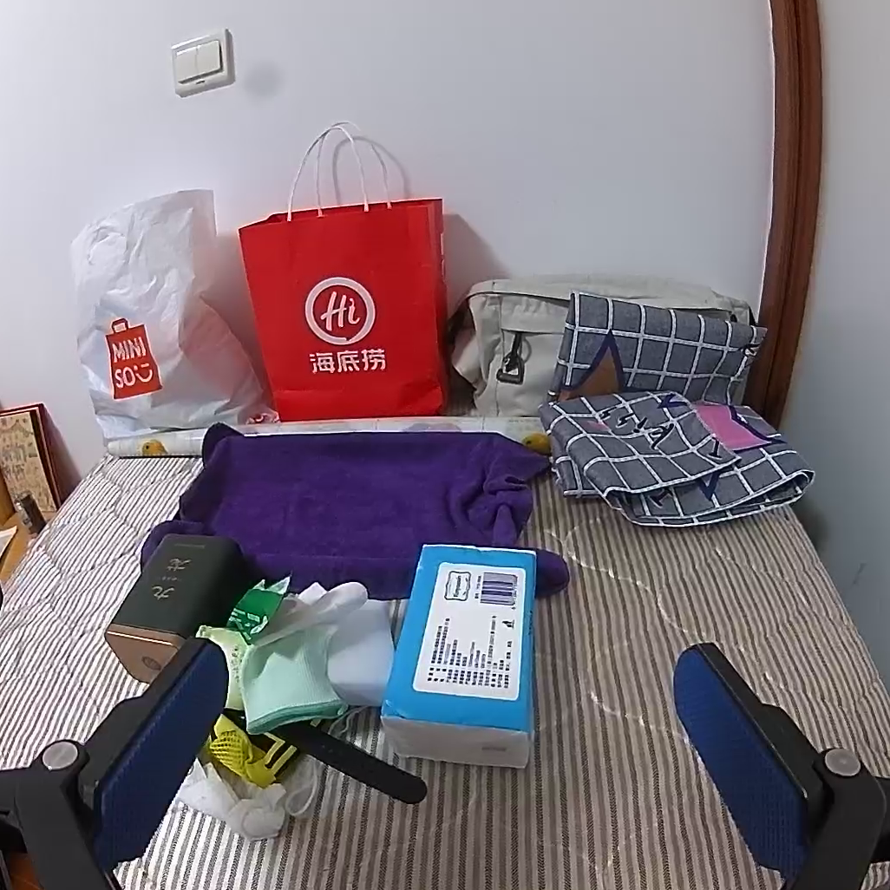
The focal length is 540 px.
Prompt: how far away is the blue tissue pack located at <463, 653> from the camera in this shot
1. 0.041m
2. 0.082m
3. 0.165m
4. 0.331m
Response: 4. 0.331m

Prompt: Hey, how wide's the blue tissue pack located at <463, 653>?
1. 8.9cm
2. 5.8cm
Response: 1. 8.9cm

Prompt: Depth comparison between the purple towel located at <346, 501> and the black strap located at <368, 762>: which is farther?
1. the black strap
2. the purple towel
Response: 2. the purple towel

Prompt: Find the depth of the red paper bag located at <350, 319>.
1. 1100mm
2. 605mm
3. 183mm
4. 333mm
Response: 2. 605mm

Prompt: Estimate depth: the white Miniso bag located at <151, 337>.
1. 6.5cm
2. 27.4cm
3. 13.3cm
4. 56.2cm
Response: 4. 56.2cm

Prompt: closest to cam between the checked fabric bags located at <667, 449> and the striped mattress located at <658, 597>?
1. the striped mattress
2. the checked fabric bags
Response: 1. the striped mattress

